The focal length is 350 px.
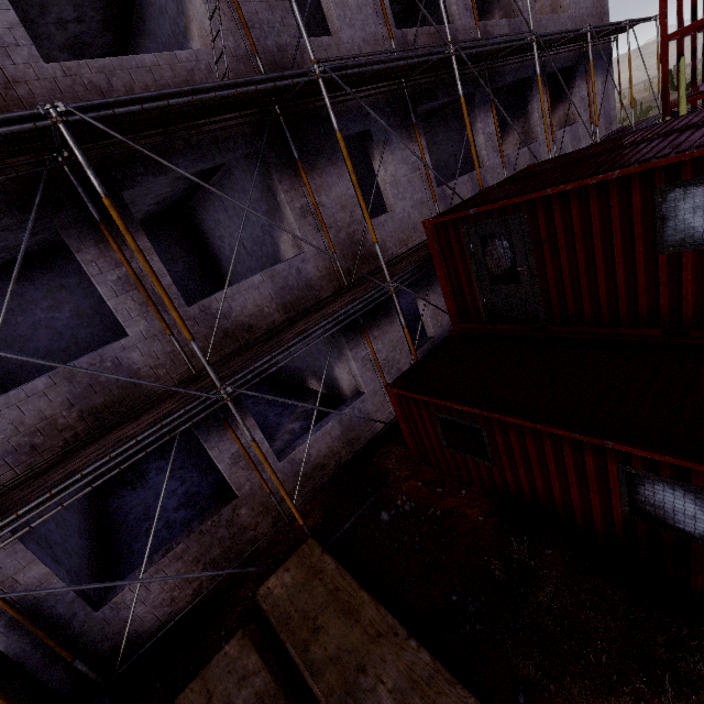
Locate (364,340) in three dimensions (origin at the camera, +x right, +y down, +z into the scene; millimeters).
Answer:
(338, -308, 9398)

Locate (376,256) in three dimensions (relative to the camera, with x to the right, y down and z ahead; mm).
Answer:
(661, -2541, 9398)

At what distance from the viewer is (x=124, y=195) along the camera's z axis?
27.6 ft

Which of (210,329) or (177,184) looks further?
(177,184)

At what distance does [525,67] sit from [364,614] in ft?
56.6

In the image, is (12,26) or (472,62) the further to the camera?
(472,62)

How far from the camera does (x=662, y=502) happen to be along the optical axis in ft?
13.5

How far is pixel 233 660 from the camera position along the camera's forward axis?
5441 mm

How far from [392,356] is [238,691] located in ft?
24.4

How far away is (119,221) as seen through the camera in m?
4.50

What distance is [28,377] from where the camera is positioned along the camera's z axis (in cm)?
1138

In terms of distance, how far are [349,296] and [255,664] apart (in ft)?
21.4

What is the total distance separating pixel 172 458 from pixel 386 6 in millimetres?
11726

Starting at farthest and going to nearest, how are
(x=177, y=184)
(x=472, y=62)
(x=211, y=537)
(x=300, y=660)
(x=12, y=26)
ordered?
(x=472, y=62) → (x=177, y=184) → (x=211, y=537) → (x=12, y=26) → (x=300, y=660)

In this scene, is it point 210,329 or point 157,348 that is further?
point 210,329

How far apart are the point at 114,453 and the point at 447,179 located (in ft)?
61.3

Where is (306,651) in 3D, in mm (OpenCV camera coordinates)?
(-613, 4025, 4727)

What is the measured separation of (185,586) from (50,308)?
1002 centimetres

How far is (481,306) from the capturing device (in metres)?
7.60

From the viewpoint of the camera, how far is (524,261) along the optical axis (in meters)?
6.41

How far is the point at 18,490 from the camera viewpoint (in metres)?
4.98

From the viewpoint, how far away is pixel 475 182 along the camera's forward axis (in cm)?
1168

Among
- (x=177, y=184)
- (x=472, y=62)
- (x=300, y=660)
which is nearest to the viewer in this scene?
(x=300, y=660)
